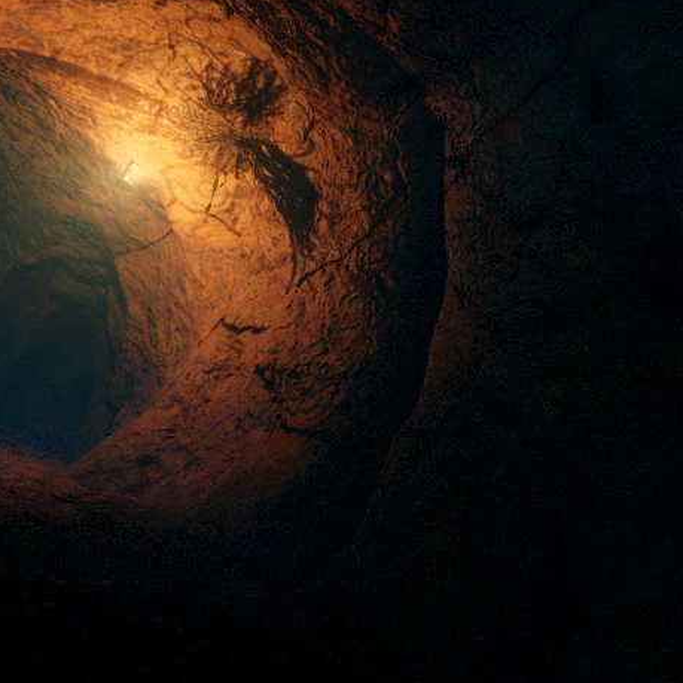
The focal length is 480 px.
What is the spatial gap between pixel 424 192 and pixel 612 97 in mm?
1860

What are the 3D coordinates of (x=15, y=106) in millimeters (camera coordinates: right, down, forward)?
(-4863, -3504, 6800)

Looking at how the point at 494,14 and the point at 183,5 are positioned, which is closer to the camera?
the point at 494,14

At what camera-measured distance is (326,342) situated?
5078 millimetres

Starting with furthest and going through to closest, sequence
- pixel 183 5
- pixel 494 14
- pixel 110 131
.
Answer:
pixel 110 131 → pixel 183 5 → pixel 494 14

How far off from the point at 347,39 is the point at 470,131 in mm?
1440

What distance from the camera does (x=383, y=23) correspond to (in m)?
4.02

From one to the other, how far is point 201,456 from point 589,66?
211 inches

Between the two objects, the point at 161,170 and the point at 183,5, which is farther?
the point at 161,170

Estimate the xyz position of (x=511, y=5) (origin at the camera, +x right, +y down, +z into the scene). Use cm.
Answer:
(136, -270, 373)

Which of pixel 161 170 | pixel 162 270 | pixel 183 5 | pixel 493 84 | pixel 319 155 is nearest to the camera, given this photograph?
pixel 493 84

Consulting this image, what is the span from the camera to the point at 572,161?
3.87 m

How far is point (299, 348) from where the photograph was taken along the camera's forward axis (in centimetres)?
523

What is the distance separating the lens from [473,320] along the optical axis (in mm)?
4084

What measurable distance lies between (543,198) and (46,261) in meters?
9.52

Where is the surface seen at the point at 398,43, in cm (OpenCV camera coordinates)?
(50, -268, 418)

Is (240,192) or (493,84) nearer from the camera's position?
(493,84)

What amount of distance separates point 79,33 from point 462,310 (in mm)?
5730

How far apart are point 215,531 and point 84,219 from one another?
7051 mm

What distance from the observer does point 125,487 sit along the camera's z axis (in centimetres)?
565

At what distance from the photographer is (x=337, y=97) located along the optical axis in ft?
16.3

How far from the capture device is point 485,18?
151 inches

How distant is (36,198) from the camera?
8.37 m
